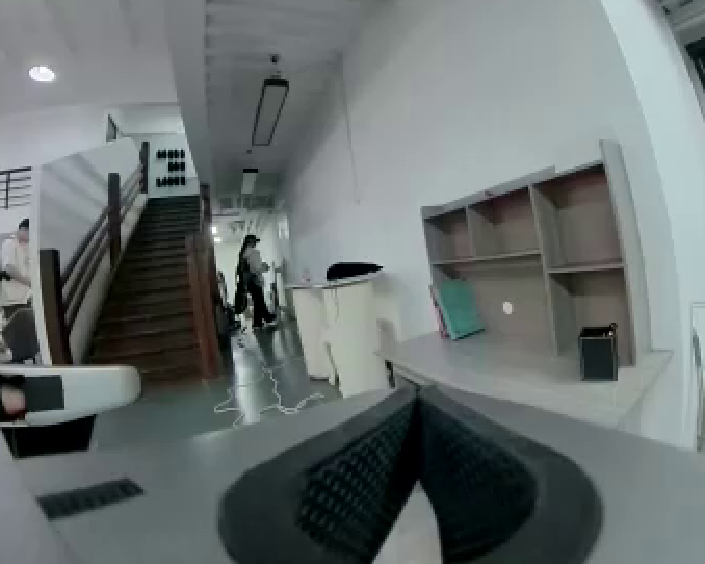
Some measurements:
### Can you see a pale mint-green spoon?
no

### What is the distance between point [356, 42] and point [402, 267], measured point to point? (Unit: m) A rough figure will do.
1.8

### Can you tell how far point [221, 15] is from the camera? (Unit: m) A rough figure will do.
1.7

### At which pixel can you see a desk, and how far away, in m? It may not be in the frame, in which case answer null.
[527, 375], 0.8 m

